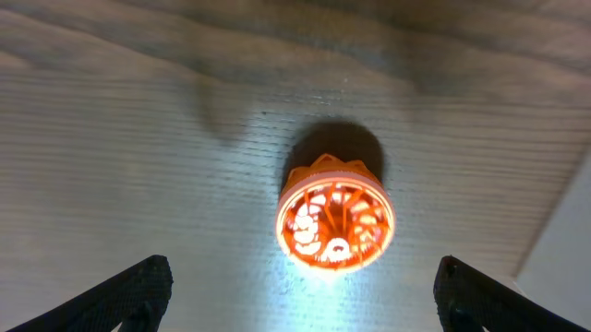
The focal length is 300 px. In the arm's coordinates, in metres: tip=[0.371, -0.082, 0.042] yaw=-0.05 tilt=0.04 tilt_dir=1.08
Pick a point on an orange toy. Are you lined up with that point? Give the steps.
Orange toy: pixel (335, 219)
Where the gripper would land: (293, 218)
Error right in the image ≈ 0.017 m
Error up in the image ≈ 0.001 m
Image right, in the arm's axes = (cos(yaw), sin(yaw)) = (cos(-0.05), sin(-0.05)) = (0.999, -0.050)
Image up, in the arm's axes = (-sin(yaw), cos(yaw)) = (0.050, 0.999)
Move = error right × image right + error up × image up = 0.017 × (0.999, -0.050) + 0.001 × (0.050, 0.999) = (0.017, 0.000) m
Goal = tip + move = (0.371, -0.082) + (0.017, 0.000) = (0.388, -0.082) m
Distance to move = √(0.017² + 0.000²) = 0.017 m
Lined up (within 0.02 m)? 0.017 < 0.02, so yes
